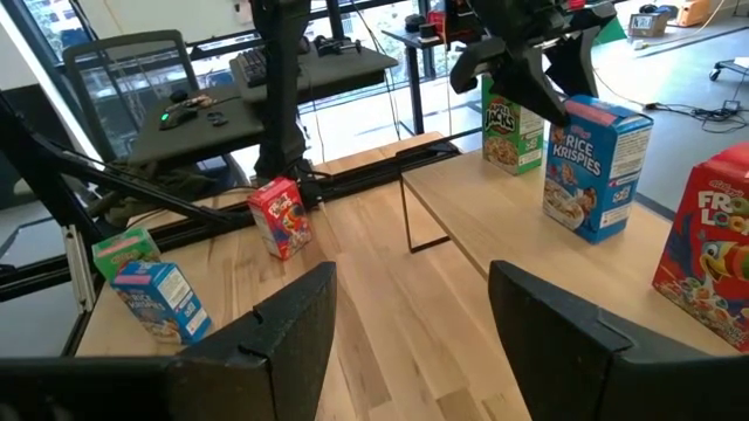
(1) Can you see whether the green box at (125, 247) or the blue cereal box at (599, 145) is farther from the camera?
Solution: green box
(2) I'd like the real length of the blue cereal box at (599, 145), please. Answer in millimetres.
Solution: 128
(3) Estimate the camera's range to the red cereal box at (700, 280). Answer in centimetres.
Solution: 27.5
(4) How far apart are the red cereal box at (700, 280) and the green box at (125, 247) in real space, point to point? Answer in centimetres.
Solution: 66.3
